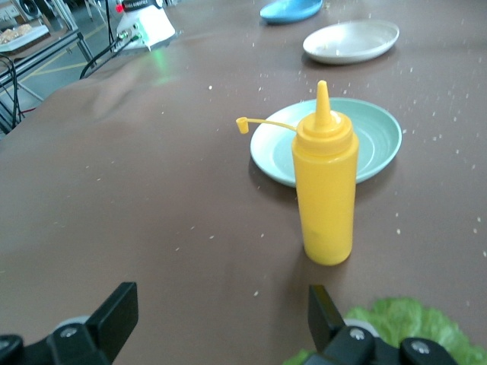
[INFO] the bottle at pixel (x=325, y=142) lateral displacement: Right: 6.4 centimetres
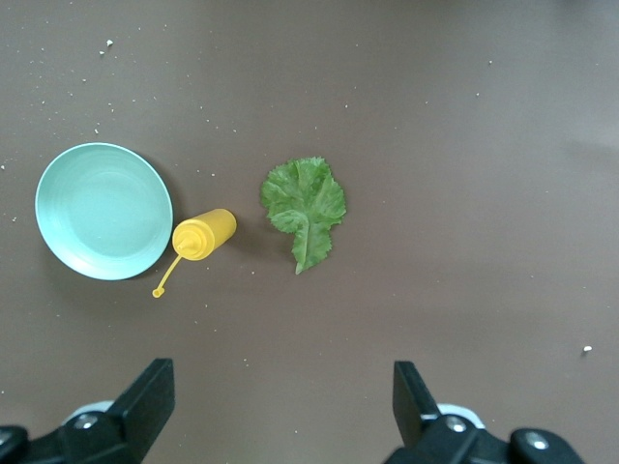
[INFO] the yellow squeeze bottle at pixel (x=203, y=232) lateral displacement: Left: 10.6 centimetres
